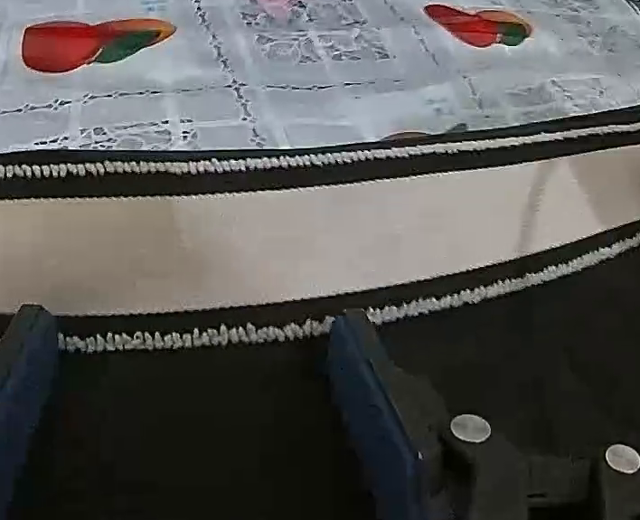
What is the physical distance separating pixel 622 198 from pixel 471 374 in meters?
0.092

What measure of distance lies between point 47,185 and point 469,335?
0.360ft

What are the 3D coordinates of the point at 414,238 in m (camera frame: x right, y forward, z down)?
(0.025, 0.144, -0.005)

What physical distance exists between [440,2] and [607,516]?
349 millimetres

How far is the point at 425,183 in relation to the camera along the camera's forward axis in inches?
6.01

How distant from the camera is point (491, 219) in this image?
15.3 cm

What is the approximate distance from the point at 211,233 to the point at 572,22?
37.2 cm

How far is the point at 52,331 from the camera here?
9.9cm

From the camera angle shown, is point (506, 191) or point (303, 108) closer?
point (506, 191)

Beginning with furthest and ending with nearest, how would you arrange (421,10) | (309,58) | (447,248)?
(421,10) > (309,58) > (447,248)

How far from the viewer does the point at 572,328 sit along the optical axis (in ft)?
0.463

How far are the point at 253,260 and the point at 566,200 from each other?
0.101m

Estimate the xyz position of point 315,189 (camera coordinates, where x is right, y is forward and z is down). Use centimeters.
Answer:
(-0.1, 14.3, -1.8)

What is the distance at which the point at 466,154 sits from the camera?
162mm

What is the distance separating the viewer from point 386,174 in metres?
0.151

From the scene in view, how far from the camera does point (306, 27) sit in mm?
290

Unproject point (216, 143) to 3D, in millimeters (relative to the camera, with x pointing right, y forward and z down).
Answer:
(-41, 218, -47)

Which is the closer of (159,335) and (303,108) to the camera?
(159,335)

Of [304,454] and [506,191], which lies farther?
[506,191]

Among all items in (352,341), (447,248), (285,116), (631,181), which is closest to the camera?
(352,341)

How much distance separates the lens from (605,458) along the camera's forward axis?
7.7cm

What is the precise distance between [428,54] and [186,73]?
0.448 feet

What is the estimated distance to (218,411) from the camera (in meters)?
0.111
